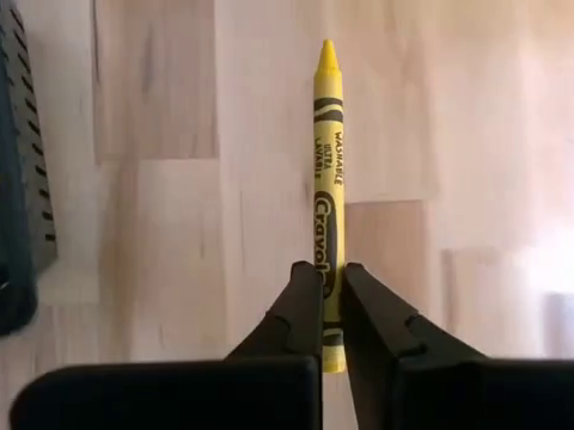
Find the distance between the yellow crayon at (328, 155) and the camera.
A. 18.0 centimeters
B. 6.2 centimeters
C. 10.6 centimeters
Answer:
C.
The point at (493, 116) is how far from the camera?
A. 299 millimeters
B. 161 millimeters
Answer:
B.
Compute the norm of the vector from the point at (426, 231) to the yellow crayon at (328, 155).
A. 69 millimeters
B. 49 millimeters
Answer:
A.
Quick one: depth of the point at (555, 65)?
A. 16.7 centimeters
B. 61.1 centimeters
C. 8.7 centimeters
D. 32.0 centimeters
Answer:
A.
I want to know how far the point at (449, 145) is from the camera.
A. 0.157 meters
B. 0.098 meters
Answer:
A.
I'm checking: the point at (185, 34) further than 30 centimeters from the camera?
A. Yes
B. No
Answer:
B.
